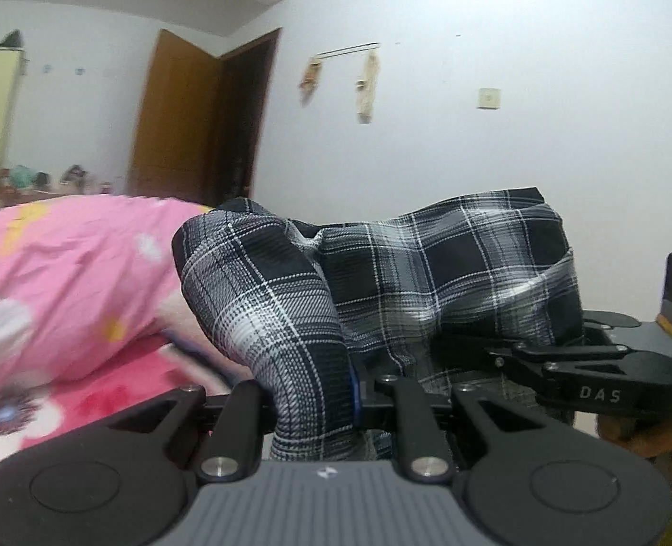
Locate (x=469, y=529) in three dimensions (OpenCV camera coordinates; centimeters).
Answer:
(2.2, 4.1, 4.3)

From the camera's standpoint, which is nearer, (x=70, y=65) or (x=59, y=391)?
(x=59, y=391)

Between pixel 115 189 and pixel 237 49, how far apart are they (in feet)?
4.62

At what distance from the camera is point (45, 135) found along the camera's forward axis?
166.0cm

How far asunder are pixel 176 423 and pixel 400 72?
167.7 cm

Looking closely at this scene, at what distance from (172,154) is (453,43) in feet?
6.54

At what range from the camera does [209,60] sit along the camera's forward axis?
2.31 metres

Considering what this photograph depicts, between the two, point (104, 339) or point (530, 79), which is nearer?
point (104, 339)

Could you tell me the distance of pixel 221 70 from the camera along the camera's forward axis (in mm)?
2449

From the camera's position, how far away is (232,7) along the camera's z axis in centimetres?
229.6

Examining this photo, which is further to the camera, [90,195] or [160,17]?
[160,17]

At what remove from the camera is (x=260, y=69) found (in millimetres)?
2122

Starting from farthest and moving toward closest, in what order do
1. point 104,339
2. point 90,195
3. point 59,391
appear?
point 90,195 → point 104,339 → point 59,391

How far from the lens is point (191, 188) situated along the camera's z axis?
2.53 meters

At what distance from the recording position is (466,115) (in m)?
1.25

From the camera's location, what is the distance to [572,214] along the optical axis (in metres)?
1.03

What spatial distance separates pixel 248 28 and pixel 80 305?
2.56 meters

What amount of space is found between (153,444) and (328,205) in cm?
172.3

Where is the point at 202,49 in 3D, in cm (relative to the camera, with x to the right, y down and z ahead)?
(-101.3, -173.8, 221.2)

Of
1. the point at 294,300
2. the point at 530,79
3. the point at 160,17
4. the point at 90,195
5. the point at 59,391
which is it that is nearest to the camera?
the point at 294,300

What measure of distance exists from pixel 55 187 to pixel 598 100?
9.794ft

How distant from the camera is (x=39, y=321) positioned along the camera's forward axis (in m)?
0.46

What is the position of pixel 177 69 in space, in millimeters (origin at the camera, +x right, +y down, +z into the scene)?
(-1130, -1481, 2076)
